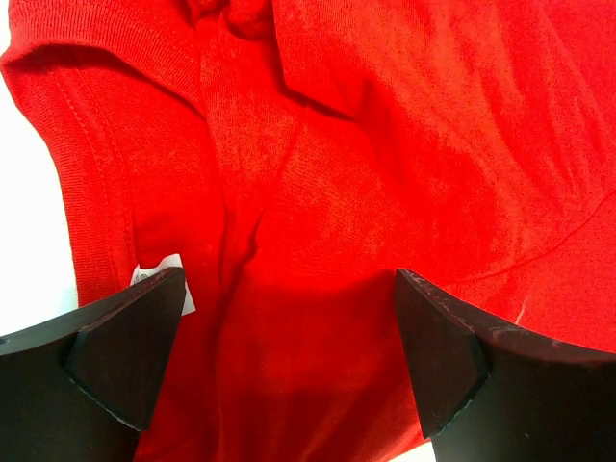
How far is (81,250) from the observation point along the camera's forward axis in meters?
0.13

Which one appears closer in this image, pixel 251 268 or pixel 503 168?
pixel 251 268

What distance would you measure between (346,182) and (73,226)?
4.06 inches

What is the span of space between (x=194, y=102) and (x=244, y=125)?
0.066 feet

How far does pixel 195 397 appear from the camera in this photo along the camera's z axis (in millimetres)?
146

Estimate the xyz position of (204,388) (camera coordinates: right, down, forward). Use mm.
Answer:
(-38, 60, 148)

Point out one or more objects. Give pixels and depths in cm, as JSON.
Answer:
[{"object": "small white label", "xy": [187, 303], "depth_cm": 14.5}, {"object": "cloth", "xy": [289, 318], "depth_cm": 15.4}]

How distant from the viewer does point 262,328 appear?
0.499 ft

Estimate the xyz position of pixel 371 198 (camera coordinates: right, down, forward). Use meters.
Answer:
(0.030, -0.015, 0.161)

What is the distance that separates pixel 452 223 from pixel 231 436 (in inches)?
5.07

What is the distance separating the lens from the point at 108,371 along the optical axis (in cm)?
9.4

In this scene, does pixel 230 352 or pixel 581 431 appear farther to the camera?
pixel 230 352

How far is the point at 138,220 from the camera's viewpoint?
136 mm

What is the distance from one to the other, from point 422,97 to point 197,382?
14.6 cm

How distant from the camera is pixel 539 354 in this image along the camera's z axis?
66 mm

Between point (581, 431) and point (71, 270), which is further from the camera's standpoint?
point (71, 270)

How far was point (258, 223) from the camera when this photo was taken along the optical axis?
0.15 meters

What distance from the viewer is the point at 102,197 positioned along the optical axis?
0.13 metres
